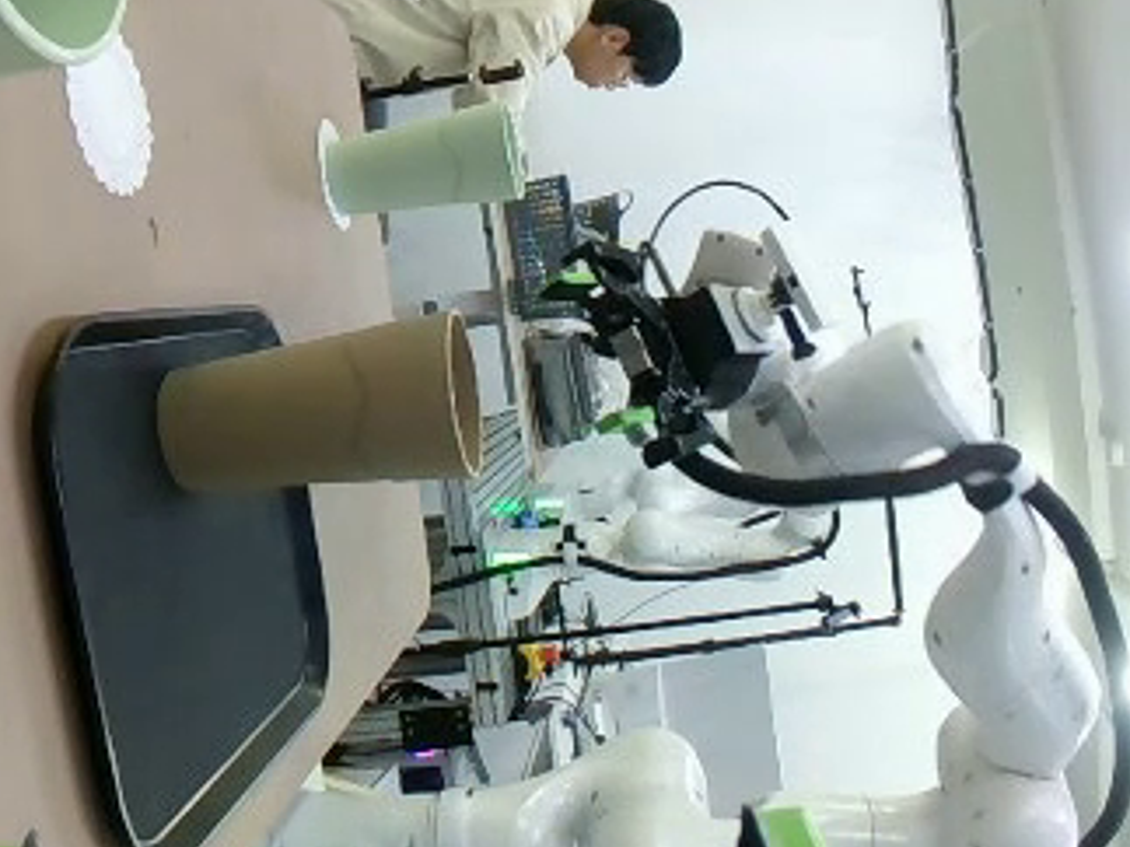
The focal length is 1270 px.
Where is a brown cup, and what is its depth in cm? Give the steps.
Location: (376, 400)
Opposite edges: (309, 346), (328, 481)
Size in pixels = √((328 − 309)² + (481 − 346)²) = 136 px
Physical size ≈ 6.7 cm
Depth = focal length × physical size ÷ size in pixels = 1270 × 6.7 ÷ 136 = 62.6 cm
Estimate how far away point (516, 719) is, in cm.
246.4
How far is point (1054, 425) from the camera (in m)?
4.00
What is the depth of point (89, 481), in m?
0.56
